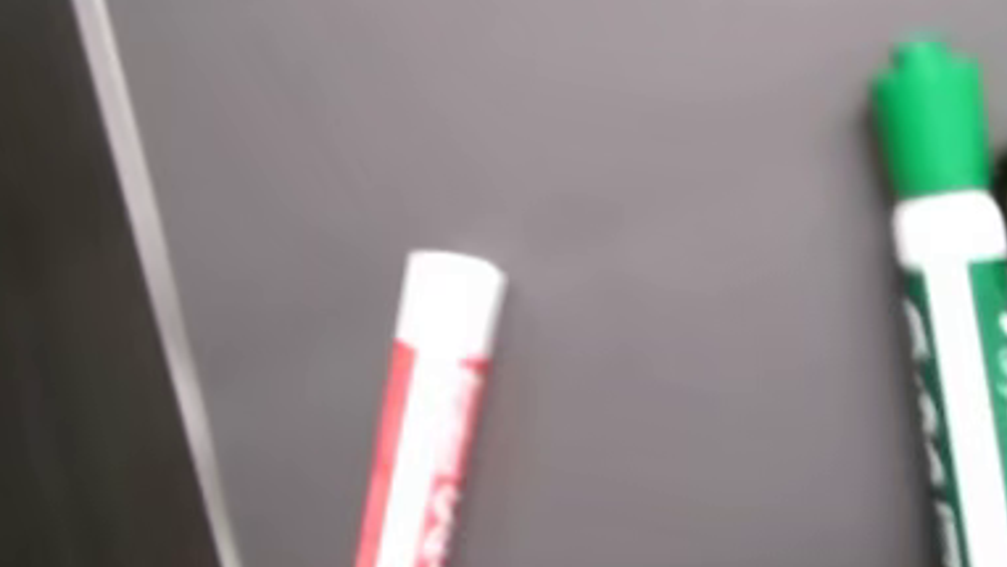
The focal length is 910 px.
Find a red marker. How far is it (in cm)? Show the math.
Location: (407, 526)
Edge pixels: (361, 522), (452, 539)
Size in pixels = √((452 − 361)² + (539 − 522)²) = 93 px
Real size ≈ 1.9 cm
Distance from the camera = focal length × real size ÷ size in pixels = 910 × 1.9 ÷ 93 = 18.6 cm
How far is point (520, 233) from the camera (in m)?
0.209
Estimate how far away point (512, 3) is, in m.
0.216
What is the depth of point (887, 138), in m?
0.170
